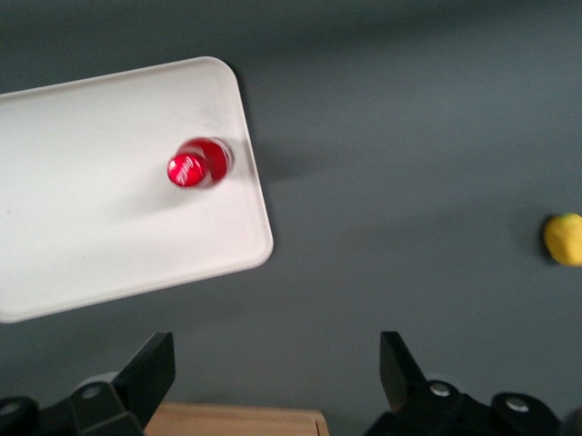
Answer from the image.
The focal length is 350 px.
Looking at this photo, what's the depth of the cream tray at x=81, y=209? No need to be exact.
about 0.44 meters
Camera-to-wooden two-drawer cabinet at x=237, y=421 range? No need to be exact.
about 0.49 meters
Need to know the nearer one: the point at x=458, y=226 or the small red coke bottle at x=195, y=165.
the small red coke bottle at x=195, y=165
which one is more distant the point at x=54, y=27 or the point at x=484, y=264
the point at x=484, y=264
